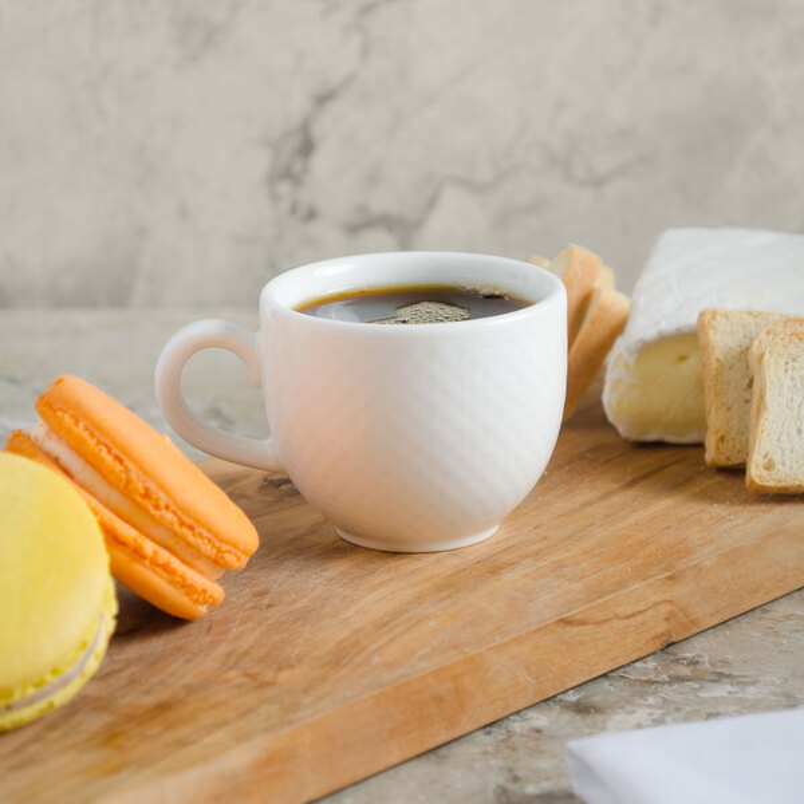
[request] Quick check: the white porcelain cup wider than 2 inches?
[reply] yes
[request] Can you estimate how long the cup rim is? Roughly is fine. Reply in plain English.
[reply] At its longest, the cup rim measures roughly 3 inches.
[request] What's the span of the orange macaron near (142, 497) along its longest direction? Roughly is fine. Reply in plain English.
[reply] The longest side of the orange macaron near (142, 497) is approximately 2 inches.
